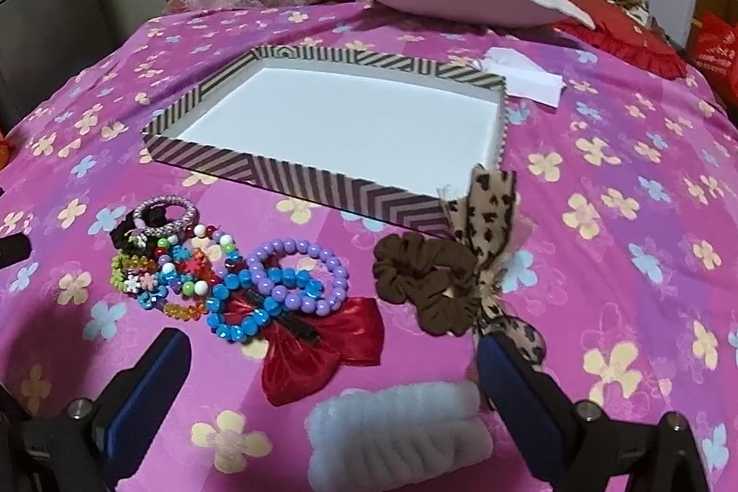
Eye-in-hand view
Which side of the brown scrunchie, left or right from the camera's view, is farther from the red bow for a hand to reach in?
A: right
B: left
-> A: right
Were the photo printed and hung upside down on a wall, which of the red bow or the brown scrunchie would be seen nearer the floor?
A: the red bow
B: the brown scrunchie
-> B: the brown scrunchie
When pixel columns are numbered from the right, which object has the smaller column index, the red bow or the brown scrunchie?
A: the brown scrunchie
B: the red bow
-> A: the brown scrunchie
